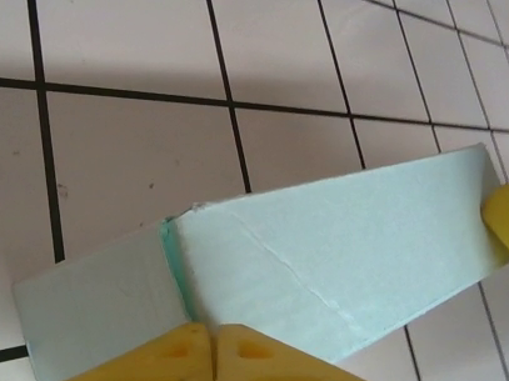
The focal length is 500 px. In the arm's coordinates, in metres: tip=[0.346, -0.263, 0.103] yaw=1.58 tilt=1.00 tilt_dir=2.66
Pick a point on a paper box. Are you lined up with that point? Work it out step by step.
Paper box: at (344, 245)
Going straight down, the gripper lands at: (81, 356)
Error right in the image ~ 0.044 m
Error up in the image ~ 0.027 m
Image right, in the arm's axes = (cos(yaw), sin(yaw)) = (cos(1.58), sin(1.58)) = (-0.009, 1.000)
Image up, in the arm's axes = (-sin(yaw), cos(yaw)) = (-1.000, -0.009)
Move = error right * image right + error up * image up = 0.044 * (-0.009, 1.000) + 0.027 * (-1.000, -0.009) = (-0.027, 0.044) m
Goal = tip + move = (0.346, -0.263) + (-0.027, 0.044) = (0.319, -0.219) m
Length of the move = sqrt((-0.027)**2 + 0.044**2) = 0.052 m
Lined up (within 0.02 m)? 0.052 >= 0.02, so no
